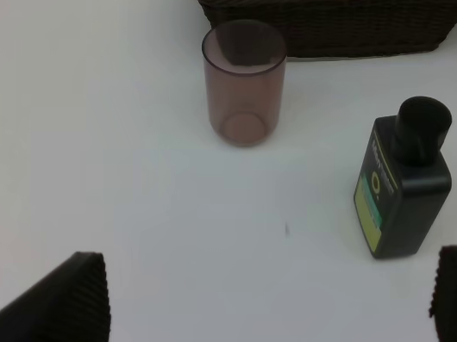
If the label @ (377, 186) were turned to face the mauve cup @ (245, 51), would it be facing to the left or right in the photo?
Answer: left
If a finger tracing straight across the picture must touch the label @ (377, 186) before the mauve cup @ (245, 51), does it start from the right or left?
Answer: right
